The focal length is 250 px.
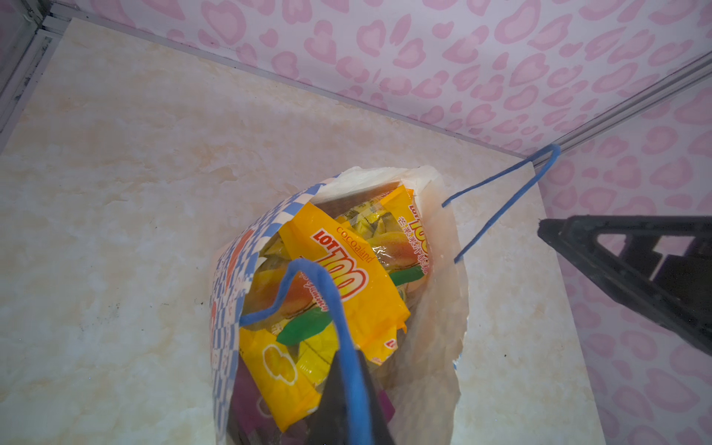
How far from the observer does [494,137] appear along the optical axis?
725 millimetres

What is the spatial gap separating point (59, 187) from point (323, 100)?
0.450 m

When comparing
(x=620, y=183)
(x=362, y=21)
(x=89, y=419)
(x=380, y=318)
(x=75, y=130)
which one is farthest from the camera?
(x=620, y=183)

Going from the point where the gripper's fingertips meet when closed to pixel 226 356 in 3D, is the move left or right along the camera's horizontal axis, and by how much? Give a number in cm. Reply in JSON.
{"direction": "left", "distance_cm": 6.3}

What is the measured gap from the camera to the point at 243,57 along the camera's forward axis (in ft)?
1.681

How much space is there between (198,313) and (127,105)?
13.16 inches

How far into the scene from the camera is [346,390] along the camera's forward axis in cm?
7.2

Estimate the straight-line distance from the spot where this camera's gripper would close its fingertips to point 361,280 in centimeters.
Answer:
10.3

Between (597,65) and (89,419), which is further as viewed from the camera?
(597,65)

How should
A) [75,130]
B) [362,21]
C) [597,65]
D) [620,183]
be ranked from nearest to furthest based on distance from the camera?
1. [75,130]
2. [362,21]
3. [597,65]
4. [620,183]

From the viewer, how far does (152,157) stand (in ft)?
1.278

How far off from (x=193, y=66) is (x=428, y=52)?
1.496ft

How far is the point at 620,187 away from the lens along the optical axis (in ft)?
2.040

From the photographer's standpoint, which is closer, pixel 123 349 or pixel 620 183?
pixel 123 349

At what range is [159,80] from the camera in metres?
0.431

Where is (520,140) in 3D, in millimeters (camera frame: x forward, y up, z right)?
(737, 226, 513)

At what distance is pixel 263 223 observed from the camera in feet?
0.552

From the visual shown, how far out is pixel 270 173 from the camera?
0.451 meters

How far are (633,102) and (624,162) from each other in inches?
5.14

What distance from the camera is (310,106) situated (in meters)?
0.530

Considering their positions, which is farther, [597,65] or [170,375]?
[597,65]

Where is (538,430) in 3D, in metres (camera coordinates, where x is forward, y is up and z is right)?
(0.493, -0.387, 0.381)

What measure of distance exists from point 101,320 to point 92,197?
160mm

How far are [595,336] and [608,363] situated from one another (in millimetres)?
57

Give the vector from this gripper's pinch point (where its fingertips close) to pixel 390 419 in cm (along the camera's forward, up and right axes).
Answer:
(15.4, -13.3, 4.4)

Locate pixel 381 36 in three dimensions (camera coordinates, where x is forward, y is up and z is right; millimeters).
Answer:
(478, 333, 65)

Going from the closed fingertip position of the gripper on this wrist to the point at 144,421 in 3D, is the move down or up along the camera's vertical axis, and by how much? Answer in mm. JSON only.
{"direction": "down", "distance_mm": 173}
